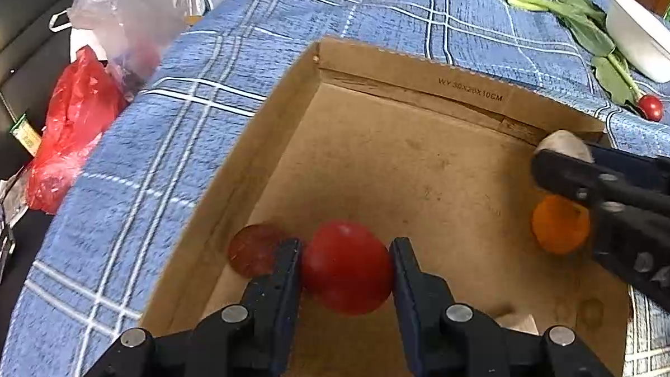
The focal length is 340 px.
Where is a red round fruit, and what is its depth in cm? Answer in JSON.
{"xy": [251, 249], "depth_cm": 14.2}
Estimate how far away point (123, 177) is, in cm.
17.7
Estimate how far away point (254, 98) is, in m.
0.223
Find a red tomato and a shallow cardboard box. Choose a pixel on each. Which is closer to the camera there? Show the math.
Red tomato: at (347, 266), depth ~ 9.8 cm
Shallow cardboard box: at (412, 147), depth ~ 20.7 cm
Comparison: 9.8 < 20.7
Answer: red tomato
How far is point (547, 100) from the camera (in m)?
0.186
